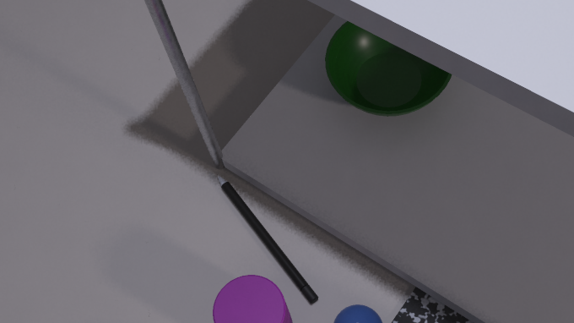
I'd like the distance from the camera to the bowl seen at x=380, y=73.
About 67.8 centimeters.
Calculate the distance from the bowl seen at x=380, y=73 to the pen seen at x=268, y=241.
Approximately 18.5 centimeters.
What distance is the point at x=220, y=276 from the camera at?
Depth: 62.7 centimeters.
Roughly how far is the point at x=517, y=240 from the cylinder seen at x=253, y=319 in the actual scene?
approx 22.3 centimeters
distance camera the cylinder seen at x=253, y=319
The depth is 54.7 centimeters.
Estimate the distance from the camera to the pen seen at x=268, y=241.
62.8 centimeters or so.
